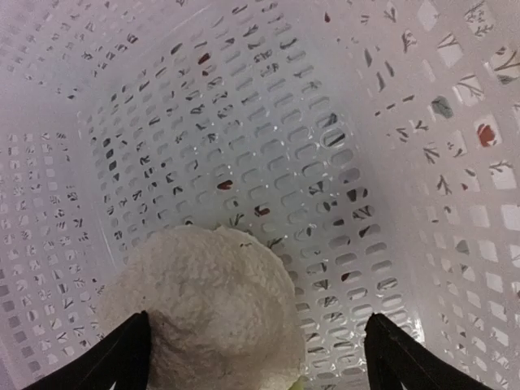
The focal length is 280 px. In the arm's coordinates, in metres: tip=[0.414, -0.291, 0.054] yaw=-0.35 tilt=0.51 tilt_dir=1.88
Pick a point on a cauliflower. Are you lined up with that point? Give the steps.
Cauliflower: at (215, 313)
Where the gripper would land: (266, 320)
Error right in the picture ~ -0.016 m
Error up in the picture ~ 0.006 m
Picture right, in the arm's axes = (cos(yaw), sin(yaw)) = (cos(-0.35), sin(-0.35)) = (0.939, -0.343)
Picture up, in the arm's axes = (-sin(yaw), cos(yaw)) = (0.343, 0.939)
Move = error right * picture right + error up * picture up = -0.016 * (0.939, -0.343) + 0.006 * (0.343, 0.939) = (-0.013, 0.011) m
Goal = tip + move = (0.414, -0.291) + (-0.013, 0.011) = (0.401, -0.280) m
Length of the move = sqrt((-0.013)**2 + 0.011**2) = 0.017 m
Lined up (within 0.02 m)? 0.017 < 0.02, so yes
